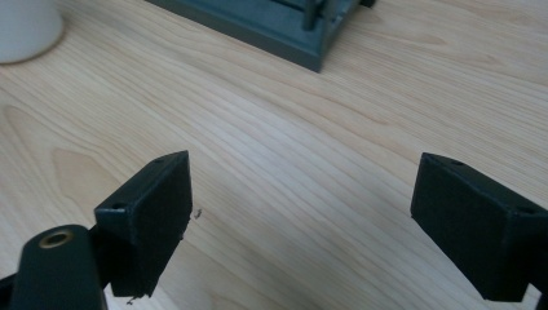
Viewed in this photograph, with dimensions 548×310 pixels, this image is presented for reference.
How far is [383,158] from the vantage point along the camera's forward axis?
0.16 metres

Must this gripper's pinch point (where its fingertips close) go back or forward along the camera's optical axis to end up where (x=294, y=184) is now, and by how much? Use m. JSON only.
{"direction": "forward", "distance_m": 0.037}

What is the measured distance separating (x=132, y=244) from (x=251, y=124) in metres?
0.12

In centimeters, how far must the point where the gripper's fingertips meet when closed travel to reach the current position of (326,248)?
4.5

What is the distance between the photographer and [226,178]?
0.15 meters

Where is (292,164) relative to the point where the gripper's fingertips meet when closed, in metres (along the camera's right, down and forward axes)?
(0.002, -0.001, 0.043)

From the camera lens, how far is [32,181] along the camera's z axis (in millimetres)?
154

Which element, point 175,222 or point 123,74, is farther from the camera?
point 123,74

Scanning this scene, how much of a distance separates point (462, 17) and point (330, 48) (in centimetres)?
11.4

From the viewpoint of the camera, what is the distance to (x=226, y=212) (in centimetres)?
14.2

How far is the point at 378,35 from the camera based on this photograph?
21.3 cm

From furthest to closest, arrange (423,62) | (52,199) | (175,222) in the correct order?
(423,62) → (52,199) → (175,222)

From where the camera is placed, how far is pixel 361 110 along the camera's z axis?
175 mm

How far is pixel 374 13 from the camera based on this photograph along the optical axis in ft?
0.75

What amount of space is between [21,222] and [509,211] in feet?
0.65

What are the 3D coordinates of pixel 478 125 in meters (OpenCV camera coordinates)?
(0.122, -0.017, 0.166)

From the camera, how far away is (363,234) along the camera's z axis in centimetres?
13.4

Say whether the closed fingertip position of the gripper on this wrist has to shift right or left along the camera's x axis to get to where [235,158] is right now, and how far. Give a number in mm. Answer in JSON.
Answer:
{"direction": "left", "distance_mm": 30}

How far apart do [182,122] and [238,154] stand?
0.04 meters

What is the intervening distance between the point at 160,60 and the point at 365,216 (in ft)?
0.57

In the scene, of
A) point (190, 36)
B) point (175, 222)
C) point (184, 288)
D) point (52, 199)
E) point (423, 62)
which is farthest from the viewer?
point (190, 36)

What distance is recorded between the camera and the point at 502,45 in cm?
20.3

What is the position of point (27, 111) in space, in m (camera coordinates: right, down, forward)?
(-0.160, -0.028, 0.181)

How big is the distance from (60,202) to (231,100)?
0.11m

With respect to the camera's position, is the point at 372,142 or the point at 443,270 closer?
the point at 443,270

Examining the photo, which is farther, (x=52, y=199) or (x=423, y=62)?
(x=423, y=62)

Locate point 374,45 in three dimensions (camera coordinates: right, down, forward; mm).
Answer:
(75, -81, 207)
